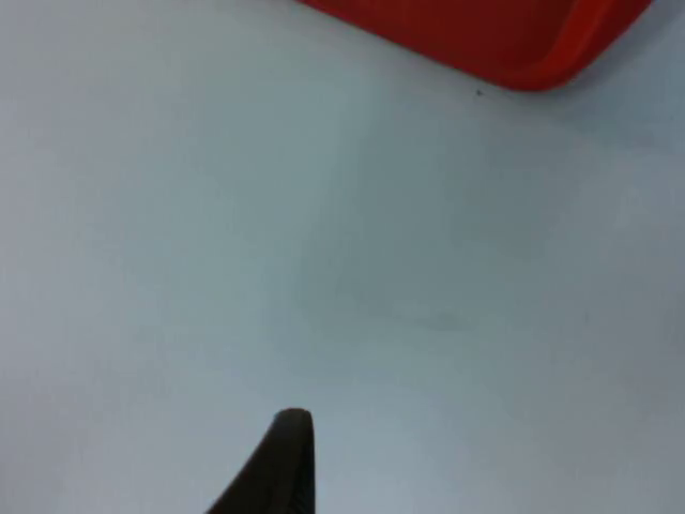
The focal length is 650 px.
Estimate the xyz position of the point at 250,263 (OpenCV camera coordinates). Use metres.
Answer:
(-0.039, -0.005, 0.278)

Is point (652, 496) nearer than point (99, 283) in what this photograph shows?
Yes

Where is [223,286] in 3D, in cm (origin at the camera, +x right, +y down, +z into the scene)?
(-5.1, 0.5, 27.9)

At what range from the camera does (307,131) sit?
281 millimetres

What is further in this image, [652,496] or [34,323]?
[34,323]

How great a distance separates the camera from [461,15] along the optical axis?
27.4 cm

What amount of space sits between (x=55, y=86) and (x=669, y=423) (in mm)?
294

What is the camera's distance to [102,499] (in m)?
0.28

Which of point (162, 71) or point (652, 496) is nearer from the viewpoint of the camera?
point (652, 496)

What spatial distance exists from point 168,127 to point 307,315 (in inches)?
4.02

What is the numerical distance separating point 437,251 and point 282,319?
71mm

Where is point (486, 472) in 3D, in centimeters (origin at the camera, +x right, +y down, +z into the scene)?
(5.8, 7.9, 26.4)

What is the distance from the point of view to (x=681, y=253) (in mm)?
264

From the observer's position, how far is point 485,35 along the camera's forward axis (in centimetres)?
27.2

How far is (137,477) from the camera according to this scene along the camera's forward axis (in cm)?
27.6

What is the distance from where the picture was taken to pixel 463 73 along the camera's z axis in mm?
277

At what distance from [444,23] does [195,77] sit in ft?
0.36

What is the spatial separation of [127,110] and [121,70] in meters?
0.02

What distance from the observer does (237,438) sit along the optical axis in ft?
0.90

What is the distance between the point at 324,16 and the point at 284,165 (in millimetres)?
67

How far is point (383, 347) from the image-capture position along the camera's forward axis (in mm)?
271
